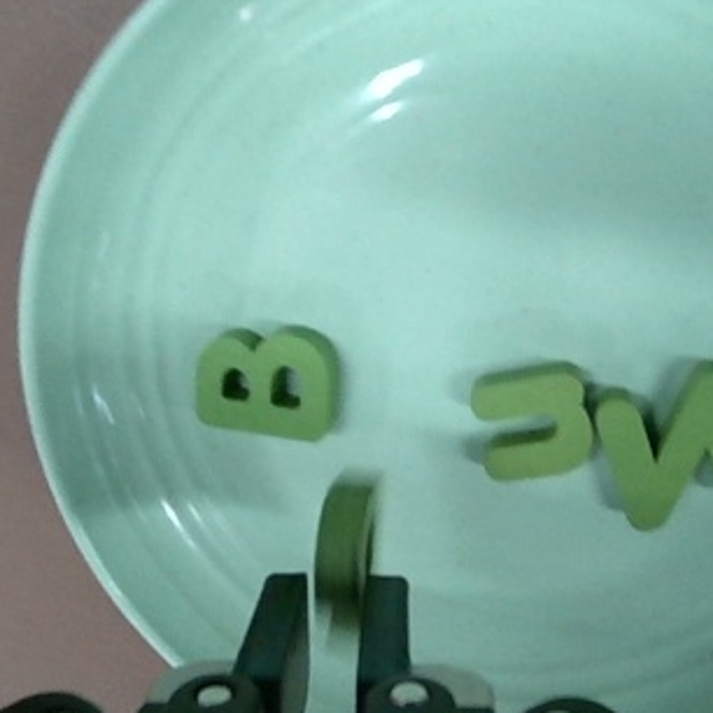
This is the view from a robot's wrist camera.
Report the longest visible dimension of the green letter. (Unit: centimetres) Answer in JSON. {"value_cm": 2.6}
what's the real distance the green letter at (348, 541) to the green plate at (220, 8)
(Unit: centimetres) Answer in JSON. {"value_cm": 10.2}
How far into the scene is the green plate, counting from the camera? (Unit: centimetres) Answer in JSON. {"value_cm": 17.1}
Estimate the distance between the camera and the green letter. (Unit: centimetres) Answer in JSON. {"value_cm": 15.2}
